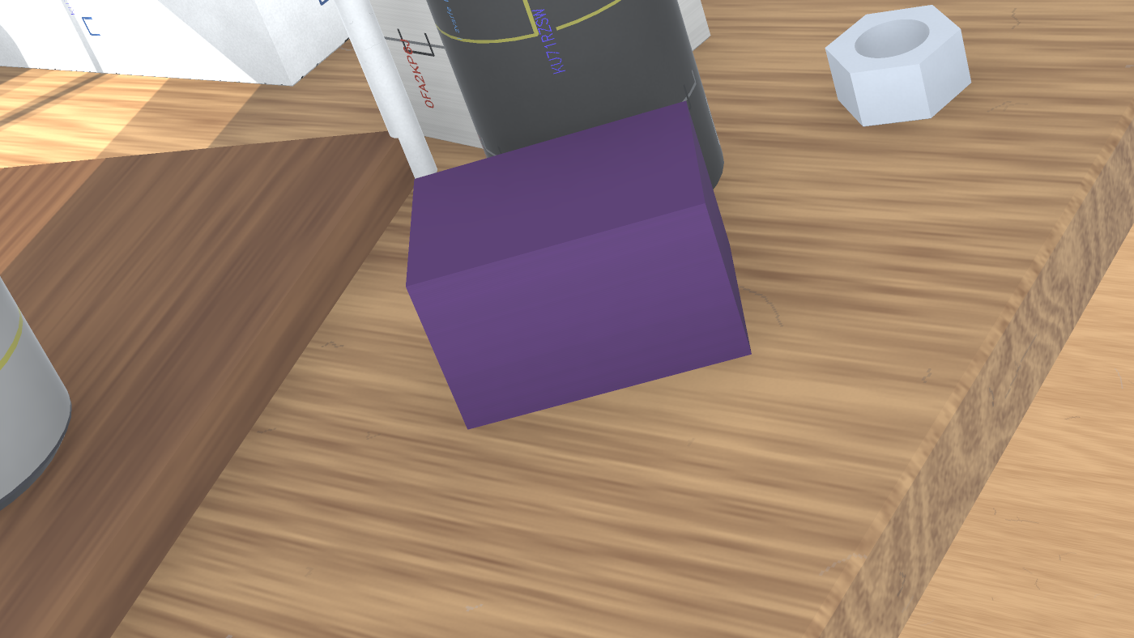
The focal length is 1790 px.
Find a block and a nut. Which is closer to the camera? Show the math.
Block: pixel (574, 267), depth ≈ 40.2 cm
Nut: pixel (898, 65), depth ≈ 47.0 cm
Compare the depths: 40.2 < 47.0
Closer: block
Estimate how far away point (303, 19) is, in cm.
61.8
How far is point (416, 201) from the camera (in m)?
0.434
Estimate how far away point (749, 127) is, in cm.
50.2
